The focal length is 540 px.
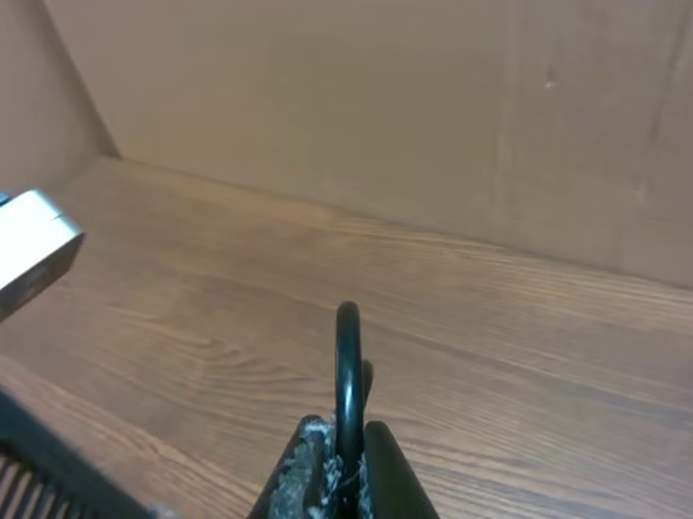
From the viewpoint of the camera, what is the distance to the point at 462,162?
2.019 feet

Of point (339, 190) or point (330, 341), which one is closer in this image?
point (330, 341)

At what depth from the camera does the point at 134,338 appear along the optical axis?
66.6 cm

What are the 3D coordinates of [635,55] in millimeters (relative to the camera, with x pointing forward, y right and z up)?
(450, 247, 175)

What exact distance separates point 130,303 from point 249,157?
263mm

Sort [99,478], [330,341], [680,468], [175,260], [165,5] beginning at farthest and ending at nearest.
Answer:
[175,260], [165,5], [330,341], [680,468], [99,478]

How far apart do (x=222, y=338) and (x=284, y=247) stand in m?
0.156

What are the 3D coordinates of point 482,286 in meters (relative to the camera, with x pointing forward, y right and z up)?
(0.630, 0.159, -0.032)

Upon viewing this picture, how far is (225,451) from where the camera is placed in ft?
1.768

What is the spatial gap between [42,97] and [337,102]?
54.3cm

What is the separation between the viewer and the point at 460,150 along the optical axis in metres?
0.606

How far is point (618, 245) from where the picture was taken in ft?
1.929

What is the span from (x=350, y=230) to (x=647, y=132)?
1.233 ft

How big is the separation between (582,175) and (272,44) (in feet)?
1.244

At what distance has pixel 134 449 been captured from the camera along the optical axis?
1.832ft

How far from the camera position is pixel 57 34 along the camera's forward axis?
845 millimetres

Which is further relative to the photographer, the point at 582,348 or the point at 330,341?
the point at 330,341

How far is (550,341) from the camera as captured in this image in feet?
1.845

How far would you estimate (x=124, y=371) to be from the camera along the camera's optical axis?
24.83 inches

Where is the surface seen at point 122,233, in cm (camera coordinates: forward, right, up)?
(81.7, -33.5, 3.9)

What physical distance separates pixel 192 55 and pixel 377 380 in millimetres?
481

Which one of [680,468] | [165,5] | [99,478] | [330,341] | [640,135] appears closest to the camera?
[99,478]

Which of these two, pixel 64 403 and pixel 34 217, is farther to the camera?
pixel 64 403
